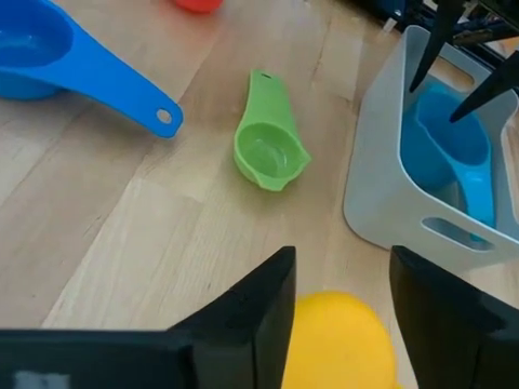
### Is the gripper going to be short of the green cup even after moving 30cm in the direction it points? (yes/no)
no

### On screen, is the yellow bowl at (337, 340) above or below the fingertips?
below

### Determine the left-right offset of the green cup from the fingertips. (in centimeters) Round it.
left by 4

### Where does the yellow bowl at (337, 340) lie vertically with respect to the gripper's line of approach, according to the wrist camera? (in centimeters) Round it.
down by 8

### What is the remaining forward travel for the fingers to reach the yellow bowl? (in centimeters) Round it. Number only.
5

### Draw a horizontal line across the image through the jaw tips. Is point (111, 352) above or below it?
below

